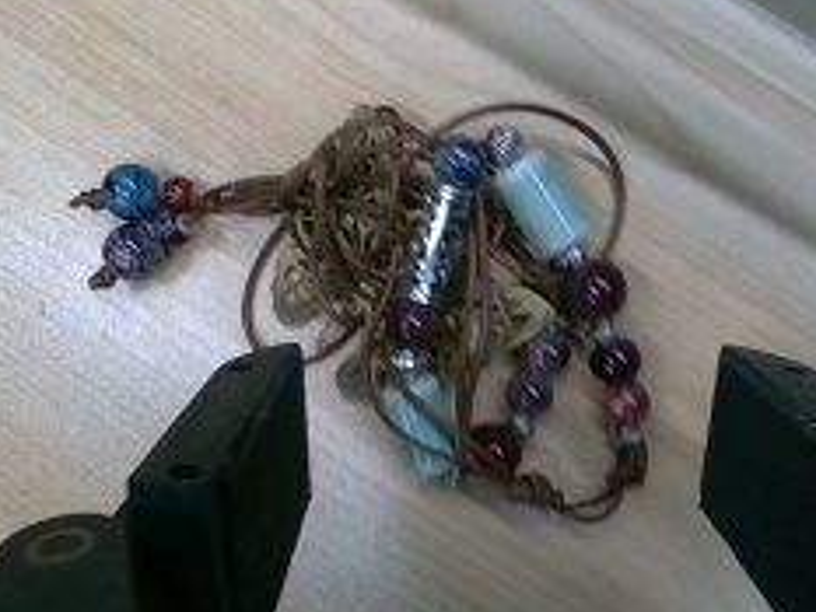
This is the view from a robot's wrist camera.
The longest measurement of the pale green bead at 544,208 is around 0.015 meters.
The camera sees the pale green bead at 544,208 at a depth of 0.116 meters.
